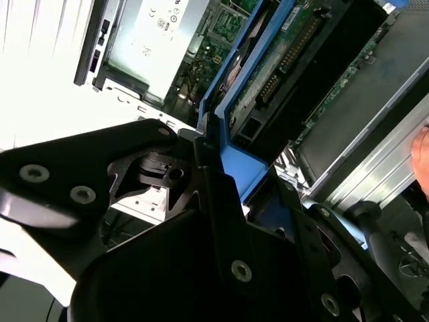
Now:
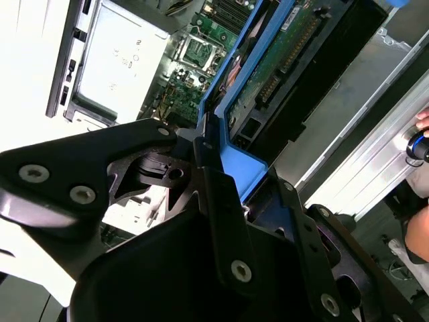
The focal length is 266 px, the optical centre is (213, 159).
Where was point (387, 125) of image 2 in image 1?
[419, 105]
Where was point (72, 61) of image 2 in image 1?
[105, 21]
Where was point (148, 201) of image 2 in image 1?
hidden
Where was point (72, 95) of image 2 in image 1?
[103, 61]
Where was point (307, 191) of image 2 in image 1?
[347, 167]
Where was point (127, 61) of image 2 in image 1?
[163, 22]
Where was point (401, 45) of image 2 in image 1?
out of view
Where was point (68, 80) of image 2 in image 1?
[100, 43]
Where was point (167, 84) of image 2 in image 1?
[193, 61]
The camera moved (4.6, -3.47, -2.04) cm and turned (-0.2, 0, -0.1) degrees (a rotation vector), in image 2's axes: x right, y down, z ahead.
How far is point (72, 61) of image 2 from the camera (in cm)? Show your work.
Same point in image 1: (105, 21)
Lens distortion: small
With the camera's turn undone = (105, 21) rotated by (0.2, 0, 0.1) degrees = (105, 20)
Disparity in y = 20 − 61 = -41 px
Pixels from centre = 20 − 159 = -139 px
Depth = (focal length × move down − pixels from centre × move ahead) / disparity = (266 × (-3.47) − (-139) × (-2.04)) / (-41) = (-923.02 − 283.56) / (-41) = -1206.58 / (-41) = 29.4 cm
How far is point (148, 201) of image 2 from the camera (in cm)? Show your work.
Same point in image 1: hidden, so can't triangulate
Estimated depth ≈ 59.7 cm
